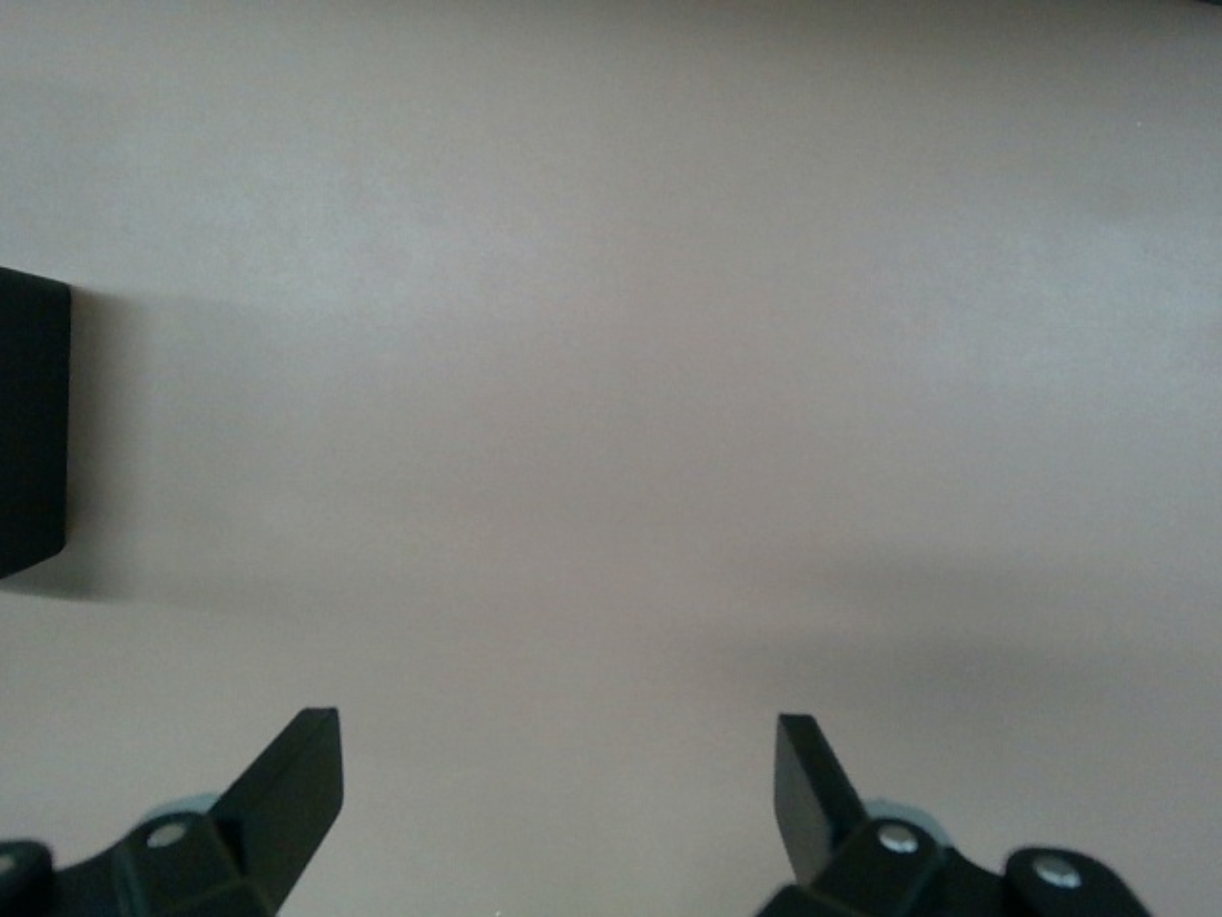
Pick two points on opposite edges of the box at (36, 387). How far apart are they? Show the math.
Physical size ~ 21.4 cm
Edges: (36, 277), (36, 564)
Apparent size = 564 - 277 = 287 px
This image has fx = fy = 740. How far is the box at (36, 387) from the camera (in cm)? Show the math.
Distance from the camera = focal length * physical size / apparent size = 740 * 21.4 / 287 = 55.2 cm
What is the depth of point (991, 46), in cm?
53.5
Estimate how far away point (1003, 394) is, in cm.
56.7
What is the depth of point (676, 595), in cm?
59.2
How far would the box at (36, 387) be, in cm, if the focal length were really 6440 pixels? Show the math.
Distance from the camera = focal length * physical size / apparent size = 6440 * 21.4 / 287 = 480.2 cm
